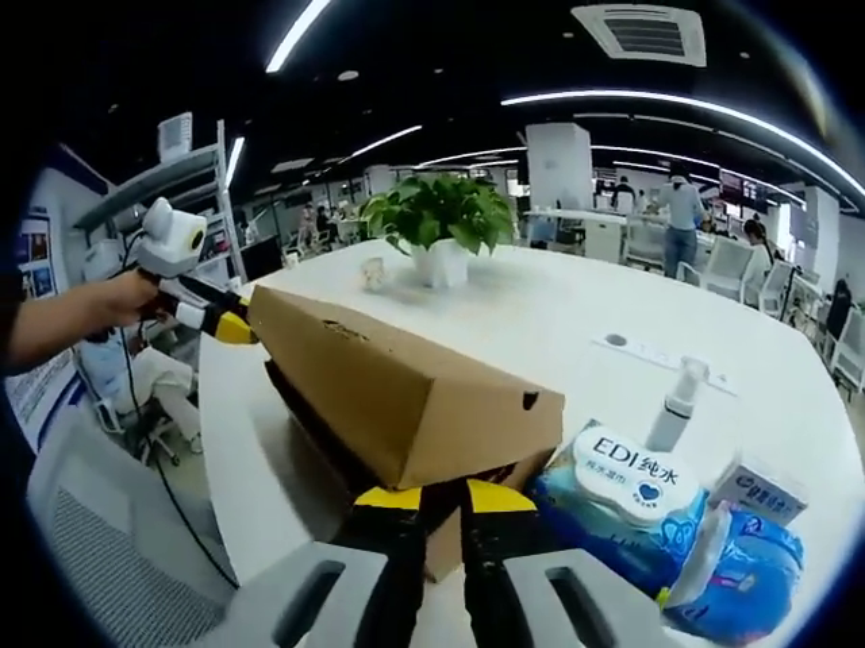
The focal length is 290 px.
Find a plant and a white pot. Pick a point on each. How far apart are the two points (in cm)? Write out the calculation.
Plant: pixel (425, 212), depth ≈ 58.8 cm
White pot: pixel (442, 263), depth ≈ 68.6 cm
Gap across the image ≈ 10.3 cm
Depth gap = 68.6 - 58.8 = 9.8 cm
Total distance = √(gap across the image² + depth gap²) = √(10.3² + 9.8²) = 14.2 cm
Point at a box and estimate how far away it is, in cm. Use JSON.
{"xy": [427, 415], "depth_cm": 8.5}
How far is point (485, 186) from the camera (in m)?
0.612
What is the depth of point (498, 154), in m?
5.016
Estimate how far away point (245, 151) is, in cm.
310.6
